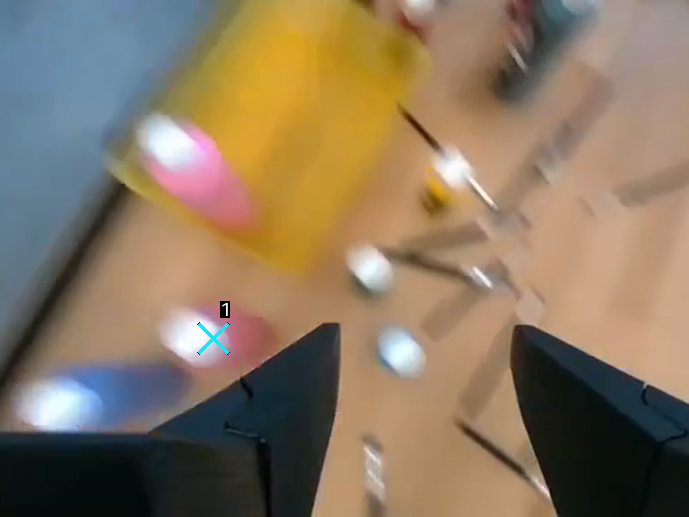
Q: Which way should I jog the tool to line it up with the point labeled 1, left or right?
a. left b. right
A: a
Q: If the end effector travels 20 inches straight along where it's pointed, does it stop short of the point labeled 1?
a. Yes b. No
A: b
